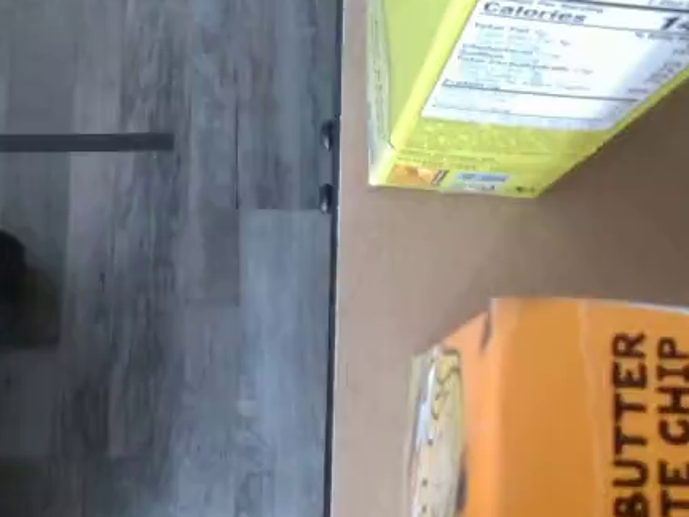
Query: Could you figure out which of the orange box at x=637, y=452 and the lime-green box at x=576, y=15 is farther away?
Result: lime-green box
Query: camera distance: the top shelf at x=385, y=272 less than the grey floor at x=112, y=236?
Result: Yes.
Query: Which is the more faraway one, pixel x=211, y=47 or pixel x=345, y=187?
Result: pixel x=211, y=47
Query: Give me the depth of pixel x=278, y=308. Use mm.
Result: 990
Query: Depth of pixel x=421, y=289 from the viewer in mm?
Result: 269
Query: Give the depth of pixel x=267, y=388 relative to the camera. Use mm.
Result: 976
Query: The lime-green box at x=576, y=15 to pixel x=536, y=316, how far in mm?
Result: 55
